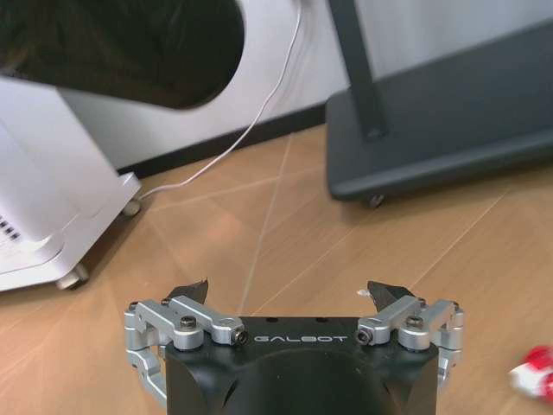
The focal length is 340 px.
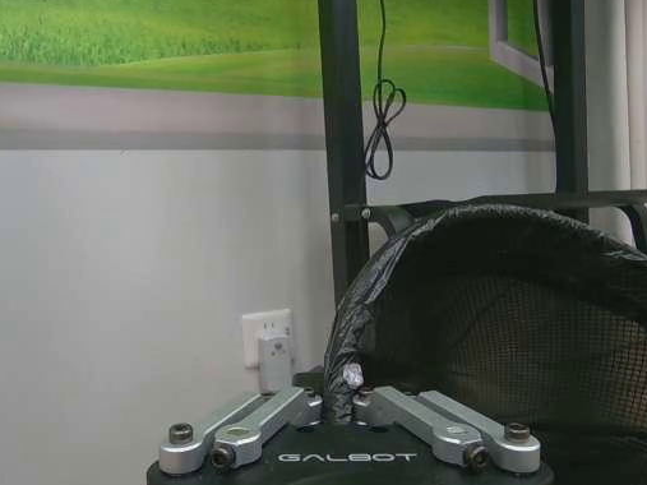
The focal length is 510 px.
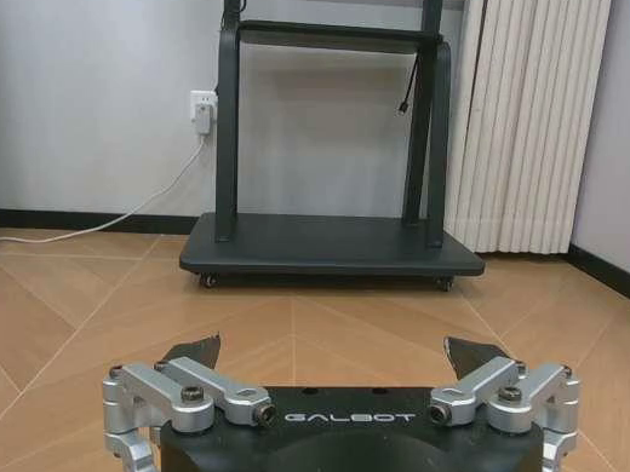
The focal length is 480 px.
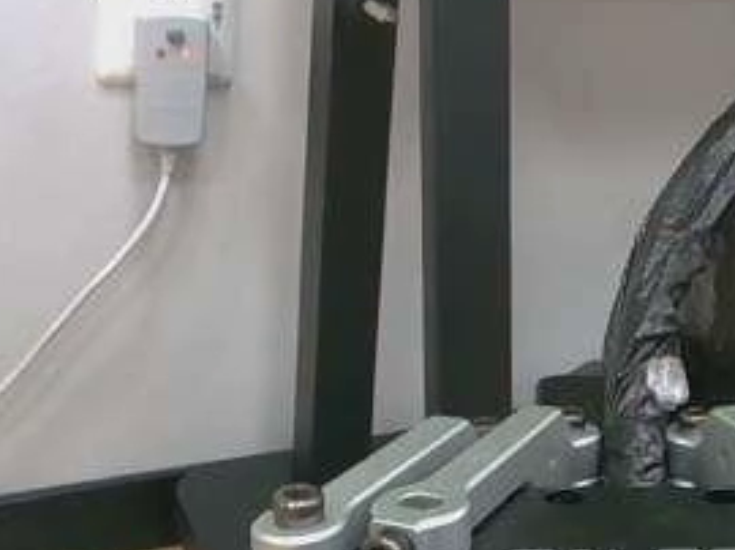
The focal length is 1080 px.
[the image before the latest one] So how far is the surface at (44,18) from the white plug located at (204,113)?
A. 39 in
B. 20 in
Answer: B
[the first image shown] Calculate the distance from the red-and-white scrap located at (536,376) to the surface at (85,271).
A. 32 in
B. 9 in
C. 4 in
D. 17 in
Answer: A
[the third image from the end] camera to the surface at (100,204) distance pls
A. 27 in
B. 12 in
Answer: A
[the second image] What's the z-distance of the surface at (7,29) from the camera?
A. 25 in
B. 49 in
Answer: A
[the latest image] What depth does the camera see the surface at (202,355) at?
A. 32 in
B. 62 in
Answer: A
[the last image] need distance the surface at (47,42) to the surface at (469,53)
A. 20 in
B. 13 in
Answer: B
